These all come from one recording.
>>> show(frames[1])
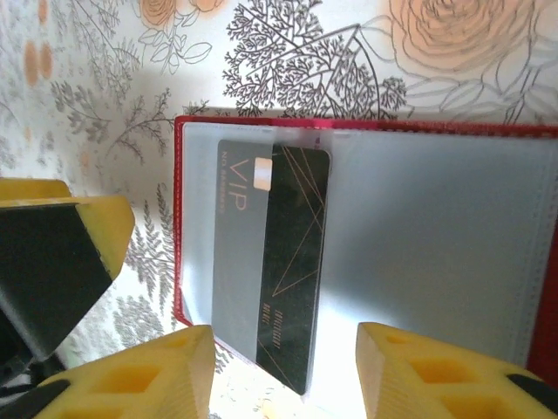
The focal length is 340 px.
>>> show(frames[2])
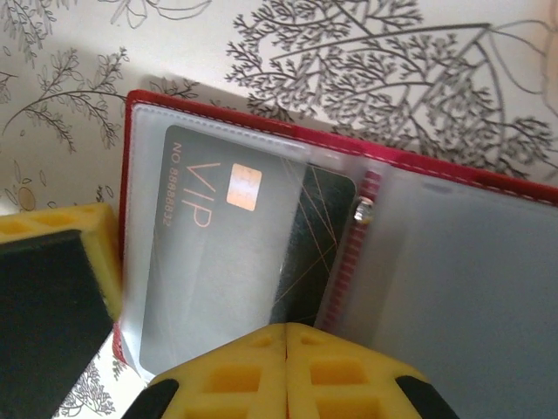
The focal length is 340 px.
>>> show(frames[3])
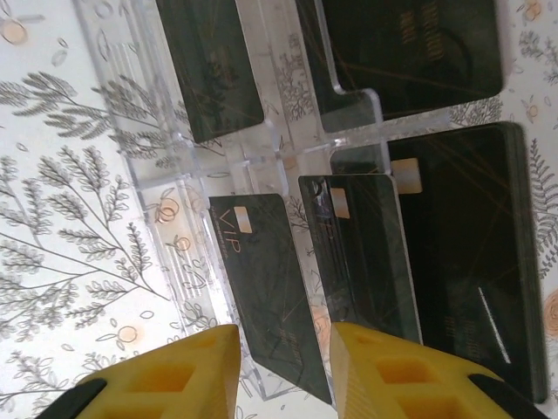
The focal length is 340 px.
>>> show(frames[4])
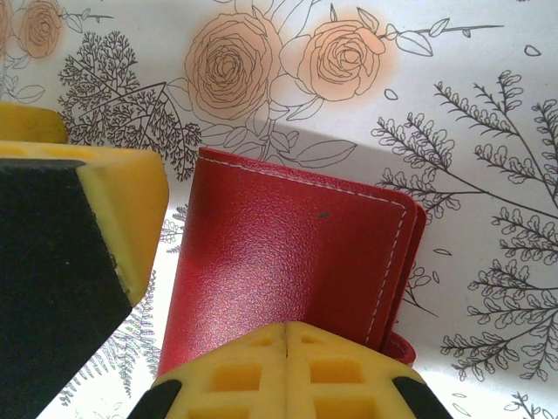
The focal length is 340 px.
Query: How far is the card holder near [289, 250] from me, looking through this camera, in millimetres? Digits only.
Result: 97
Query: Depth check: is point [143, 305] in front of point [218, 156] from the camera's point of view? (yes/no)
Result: no
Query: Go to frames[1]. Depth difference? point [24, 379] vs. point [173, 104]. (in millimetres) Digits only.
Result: 193
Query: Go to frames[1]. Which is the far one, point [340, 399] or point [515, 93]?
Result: point [340, 399]
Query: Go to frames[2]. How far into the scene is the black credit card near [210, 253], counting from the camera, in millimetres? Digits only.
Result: 103
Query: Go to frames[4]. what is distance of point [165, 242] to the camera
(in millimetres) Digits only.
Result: 140
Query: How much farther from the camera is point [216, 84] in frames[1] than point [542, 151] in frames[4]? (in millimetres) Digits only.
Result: 57
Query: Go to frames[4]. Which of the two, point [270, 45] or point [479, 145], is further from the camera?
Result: point [270, 45]
